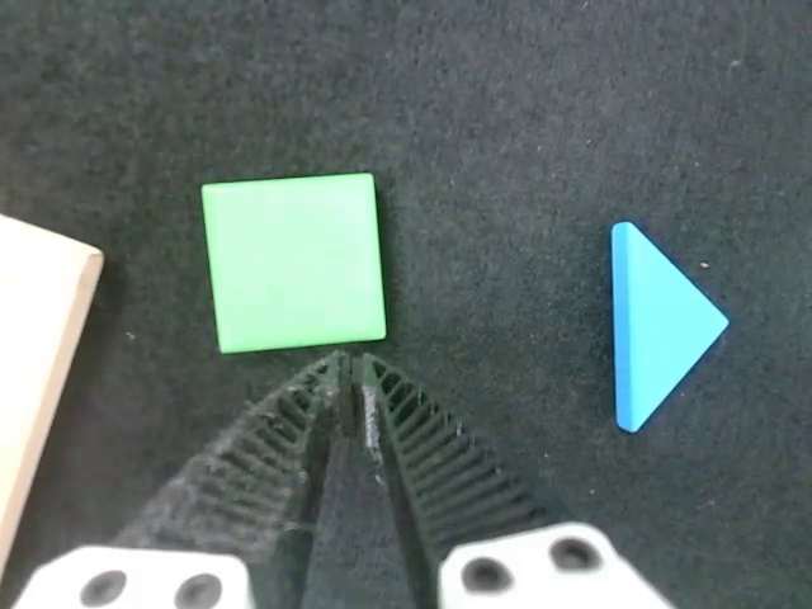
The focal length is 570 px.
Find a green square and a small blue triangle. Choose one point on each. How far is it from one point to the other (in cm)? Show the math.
Green square: pixel (293, 260), depth ≈ 12.3 cm
Small blue triangle: pixel (652, 325), depth ≈ 13.1 cm
Offset across the image ≈ 8.1 cm
Depth offset = 13.1 - 12.3 = 0.8 cm
Straight-line distance = √(offset across the image² + depth offset²) = √(8.1² + 0.8²) = 8.1 cm
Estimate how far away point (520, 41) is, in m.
0.13
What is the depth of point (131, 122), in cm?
12.6
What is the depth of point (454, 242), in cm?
13.4
